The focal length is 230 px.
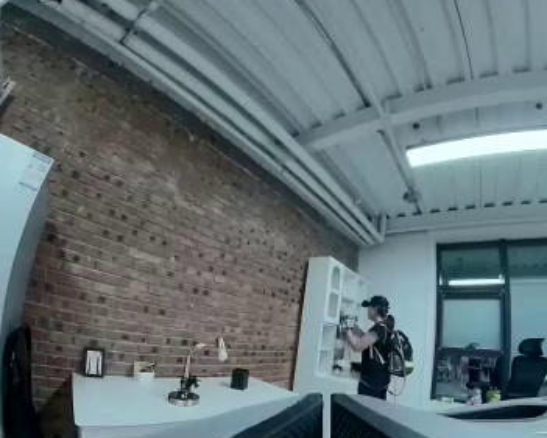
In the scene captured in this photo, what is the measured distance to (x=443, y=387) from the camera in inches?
75.12

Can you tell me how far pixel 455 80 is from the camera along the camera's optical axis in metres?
1.353

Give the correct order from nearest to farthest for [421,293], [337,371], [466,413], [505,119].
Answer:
[466,413]
[505,119]
[337,371]
[421,293]

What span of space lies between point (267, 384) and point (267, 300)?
72.5 centimetres

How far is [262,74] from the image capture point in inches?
72.53

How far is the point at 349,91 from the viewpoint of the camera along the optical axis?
1.779 m

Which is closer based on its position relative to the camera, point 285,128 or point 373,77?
point 373,77

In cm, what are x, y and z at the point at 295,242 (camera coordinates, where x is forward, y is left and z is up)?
(240.6, -21.8, -23.4)

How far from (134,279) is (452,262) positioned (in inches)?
139.63

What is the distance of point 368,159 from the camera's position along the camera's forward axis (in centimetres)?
237.3

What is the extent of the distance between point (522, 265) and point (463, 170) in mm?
1558

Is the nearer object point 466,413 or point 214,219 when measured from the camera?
point 466,413

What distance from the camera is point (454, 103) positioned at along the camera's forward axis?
1.326m

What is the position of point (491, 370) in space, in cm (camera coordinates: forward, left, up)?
(163.5, -255.0, -167.0)

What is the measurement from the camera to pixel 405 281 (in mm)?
2769

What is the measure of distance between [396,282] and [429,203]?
1.175m

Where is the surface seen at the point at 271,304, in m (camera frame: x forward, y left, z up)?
(2.003, 0.031, -0.750)

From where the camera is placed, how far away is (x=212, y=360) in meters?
1.479

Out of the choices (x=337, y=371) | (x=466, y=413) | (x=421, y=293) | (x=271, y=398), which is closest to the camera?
(x=466, y=413)

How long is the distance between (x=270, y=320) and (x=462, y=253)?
2.766 meters

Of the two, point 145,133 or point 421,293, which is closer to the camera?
point 145,133

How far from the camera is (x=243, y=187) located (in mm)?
2052

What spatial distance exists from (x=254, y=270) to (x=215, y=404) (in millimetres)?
1136
